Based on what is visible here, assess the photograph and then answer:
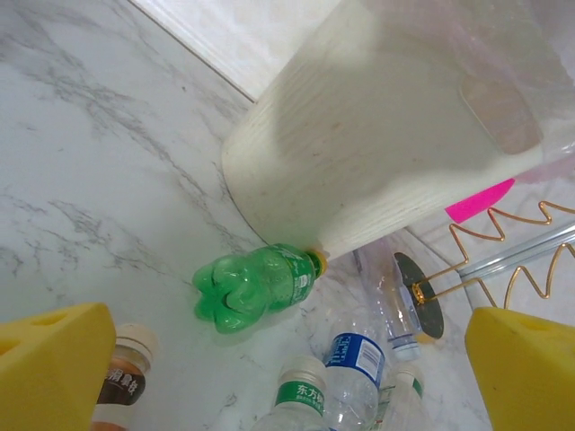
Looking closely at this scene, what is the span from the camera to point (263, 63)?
20.44 inches

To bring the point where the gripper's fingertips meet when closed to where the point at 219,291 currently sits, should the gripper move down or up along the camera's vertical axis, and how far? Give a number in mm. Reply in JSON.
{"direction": "down", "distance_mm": 30}

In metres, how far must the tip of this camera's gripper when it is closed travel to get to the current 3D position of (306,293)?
0.245

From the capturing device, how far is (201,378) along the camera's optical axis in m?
0.269

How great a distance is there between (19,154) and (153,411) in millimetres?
207

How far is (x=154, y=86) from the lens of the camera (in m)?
0.404

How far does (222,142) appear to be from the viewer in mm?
443

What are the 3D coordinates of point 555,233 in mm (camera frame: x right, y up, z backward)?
(598, -44, -773)

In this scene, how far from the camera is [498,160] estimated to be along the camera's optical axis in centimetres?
28.7

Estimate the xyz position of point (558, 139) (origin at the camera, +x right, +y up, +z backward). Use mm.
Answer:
(211, 58, -270)

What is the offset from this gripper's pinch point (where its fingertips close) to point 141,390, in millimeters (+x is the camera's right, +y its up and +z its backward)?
(-86, -74, -109)

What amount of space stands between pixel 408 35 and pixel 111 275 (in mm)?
281

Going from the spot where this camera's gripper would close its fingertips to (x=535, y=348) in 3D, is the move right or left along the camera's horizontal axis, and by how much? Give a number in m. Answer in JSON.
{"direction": "right", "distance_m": 0.049}

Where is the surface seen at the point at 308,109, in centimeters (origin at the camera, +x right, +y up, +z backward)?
(2.1, 9.7, -32.4)

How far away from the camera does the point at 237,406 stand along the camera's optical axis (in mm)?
277

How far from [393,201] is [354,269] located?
208 mm

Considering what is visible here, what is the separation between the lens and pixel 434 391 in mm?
504

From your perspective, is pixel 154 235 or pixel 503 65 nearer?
pixel 503 65

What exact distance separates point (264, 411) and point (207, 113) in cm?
34.6

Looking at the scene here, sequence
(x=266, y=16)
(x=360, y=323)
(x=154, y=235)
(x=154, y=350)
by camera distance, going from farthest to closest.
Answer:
(x=266, y=16) → (x=360, y=323) → (x=154, y=235) → (x=154, y=350)

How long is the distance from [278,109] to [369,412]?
0.973 feet

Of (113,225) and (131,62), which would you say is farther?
(131,62)

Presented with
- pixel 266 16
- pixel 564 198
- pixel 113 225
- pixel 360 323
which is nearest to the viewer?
pixel 113 225

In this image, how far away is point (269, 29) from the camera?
48.4 cm

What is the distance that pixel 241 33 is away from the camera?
1.604ft

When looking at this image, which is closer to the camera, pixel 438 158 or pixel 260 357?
pixel 438 158

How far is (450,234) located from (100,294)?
29.49 inches
